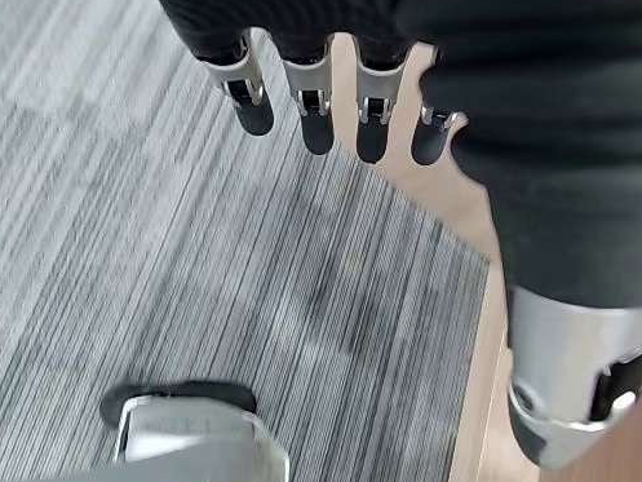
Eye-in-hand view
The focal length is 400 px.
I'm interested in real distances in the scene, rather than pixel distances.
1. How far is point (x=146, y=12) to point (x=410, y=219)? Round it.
approx. 49 centimeters
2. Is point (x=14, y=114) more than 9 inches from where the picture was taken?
yes
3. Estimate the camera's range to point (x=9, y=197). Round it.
approx. 52 centimeters
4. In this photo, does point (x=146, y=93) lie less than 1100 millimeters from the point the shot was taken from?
yes
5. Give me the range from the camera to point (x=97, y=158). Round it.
approx. 55 centimeters
